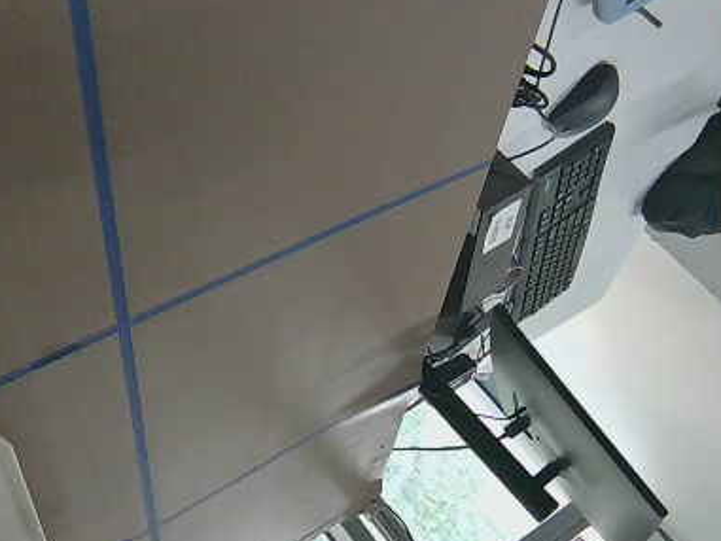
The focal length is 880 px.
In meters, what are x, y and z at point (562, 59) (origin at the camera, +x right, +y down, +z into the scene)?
(0.234, -0.243, 1.037)

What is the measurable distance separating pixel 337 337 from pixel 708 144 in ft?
2.973

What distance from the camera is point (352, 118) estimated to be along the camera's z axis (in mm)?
693

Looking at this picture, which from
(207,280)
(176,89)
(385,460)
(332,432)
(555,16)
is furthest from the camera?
(385,460)

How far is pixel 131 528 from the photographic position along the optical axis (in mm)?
960

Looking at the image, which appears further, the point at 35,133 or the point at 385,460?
the point at 385,460

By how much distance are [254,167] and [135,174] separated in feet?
0.331

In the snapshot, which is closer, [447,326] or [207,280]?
[207,280]

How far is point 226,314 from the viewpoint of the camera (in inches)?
30.58

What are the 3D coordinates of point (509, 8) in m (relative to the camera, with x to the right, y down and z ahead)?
(0.120, -0.210, 0.725)

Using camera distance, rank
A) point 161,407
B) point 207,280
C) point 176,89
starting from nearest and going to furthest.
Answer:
1. point 176,89
2. point 207,280
3. point 161,407

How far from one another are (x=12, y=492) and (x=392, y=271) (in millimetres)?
422

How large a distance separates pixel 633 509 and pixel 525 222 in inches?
17.71

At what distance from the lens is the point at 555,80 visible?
3.496 feet

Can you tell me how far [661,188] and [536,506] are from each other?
643 millimetres

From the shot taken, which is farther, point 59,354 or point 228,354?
point 228,354

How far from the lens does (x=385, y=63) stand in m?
0.672

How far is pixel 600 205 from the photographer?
1464 millimetres

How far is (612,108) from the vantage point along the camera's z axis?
4.002 ft

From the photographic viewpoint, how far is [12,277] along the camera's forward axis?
0.581 meters

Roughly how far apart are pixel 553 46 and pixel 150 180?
571 mm

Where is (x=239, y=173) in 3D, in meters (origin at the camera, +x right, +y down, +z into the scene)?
(-0.089, -0.071, 0.654)

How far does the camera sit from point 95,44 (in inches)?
19.67
